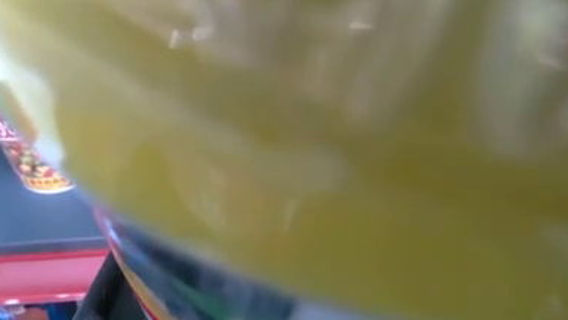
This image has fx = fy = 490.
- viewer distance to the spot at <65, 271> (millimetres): 348
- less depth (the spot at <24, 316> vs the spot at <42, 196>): spot at <42, 196>
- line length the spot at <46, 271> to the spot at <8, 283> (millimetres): 31
